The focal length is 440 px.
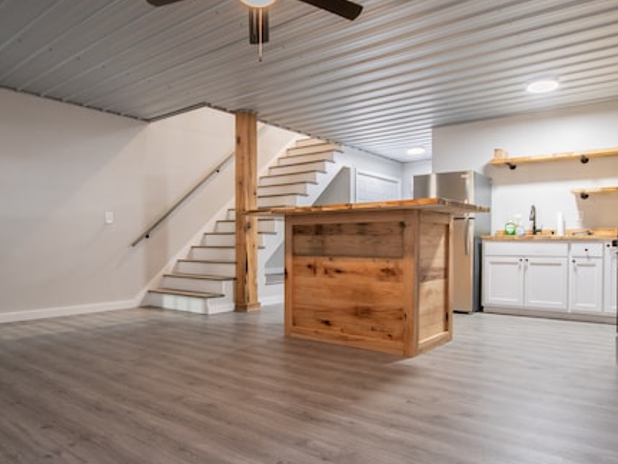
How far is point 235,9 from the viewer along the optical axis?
327 centimetres

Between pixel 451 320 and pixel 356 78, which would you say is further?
pixel 356 78

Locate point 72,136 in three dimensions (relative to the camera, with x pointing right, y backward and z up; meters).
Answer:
(-2.76, -5.35, 1.11)

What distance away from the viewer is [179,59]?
4156mm

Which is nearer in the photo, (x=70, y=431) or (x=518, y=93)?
(x=70, y=431)

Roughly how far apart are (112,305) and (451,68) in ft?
15.8

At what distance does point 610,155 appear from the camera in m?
4.89

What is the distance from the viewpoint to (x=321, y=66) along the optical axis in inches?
169

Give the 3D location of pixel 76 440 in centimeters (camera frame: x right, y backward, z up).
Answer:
(-97, -186, -88)

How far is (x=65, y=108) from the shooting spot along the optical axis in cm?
530

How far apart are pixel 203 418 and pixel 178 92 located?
156 inches

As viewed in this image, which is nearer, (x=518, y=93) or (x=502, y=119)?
(x=518, y=93)

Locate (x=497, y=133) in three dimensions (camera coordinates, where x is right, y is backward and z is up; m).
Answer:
(2.51, -5.73, 1.30)

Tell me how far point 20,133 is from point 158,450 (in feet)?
14.8

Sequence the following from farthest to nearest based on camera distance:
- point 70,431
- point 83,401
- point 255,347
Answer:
point 255,347, point 83,401, point 70,431

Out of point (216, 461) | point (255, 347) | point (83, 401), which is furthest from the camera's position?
point (255, 347)

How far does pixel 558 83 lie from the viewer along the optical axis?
4452 millimetres

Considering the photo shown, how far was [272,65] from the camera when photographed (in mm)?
4296

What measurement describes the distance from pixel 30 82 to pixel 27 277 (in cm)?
205

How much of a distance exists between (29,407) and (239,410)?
42.3 inches

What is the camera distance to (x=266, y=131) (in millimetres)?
7871

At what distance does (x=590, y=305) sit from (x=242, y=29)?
430 centimetres

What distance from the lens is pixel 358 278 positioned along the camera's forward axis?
344 cm
